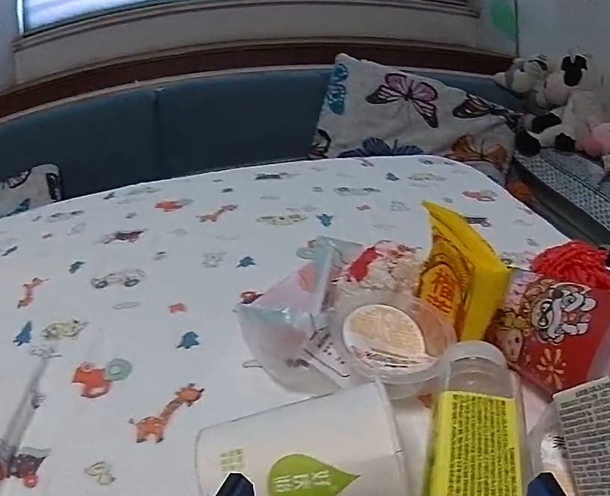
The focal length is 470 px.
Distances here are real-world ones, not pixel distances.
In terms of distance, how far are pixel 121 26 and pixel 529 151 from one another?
1.649m

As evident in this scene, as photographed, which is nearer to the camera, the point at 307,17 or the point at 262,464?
the point at 262,464

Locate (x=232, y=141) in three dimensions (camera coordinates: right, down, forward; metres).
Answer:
(-0.212, -0.312, 1.325)

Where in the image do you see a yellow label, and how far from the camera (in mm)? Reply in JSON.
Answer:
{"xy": [472, 490], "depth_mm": 149}

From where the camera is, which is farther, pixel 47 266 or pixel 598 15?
pixel 598 15

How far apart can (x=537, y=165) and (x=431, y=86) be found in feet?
1.313

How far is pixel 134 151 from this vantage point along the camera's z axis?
1.290 meters

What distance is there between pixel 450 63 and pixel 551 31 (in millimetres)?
408

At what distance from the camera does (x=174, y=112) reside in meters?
1.282

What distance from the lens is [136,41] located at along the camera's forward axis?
1765mm

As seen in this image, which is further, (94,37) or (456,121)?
(94,37)

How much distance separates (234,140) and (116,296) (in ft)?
3.321

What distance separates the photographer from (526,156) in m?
1.350

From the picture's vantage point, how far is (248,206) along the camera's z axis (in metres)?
0.527

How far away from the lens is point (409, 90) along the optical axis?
1264mm

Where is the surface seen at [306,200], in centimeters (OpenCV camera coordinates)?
(0.1, -5.4, 53.4)

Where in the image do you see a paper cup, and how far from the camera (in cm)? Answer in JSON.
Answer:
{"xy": [313, 459], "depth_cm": 16.3}

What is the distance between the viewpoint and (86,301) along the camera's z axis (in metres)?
0.374

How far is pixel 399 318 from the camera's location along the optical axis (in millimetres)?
272
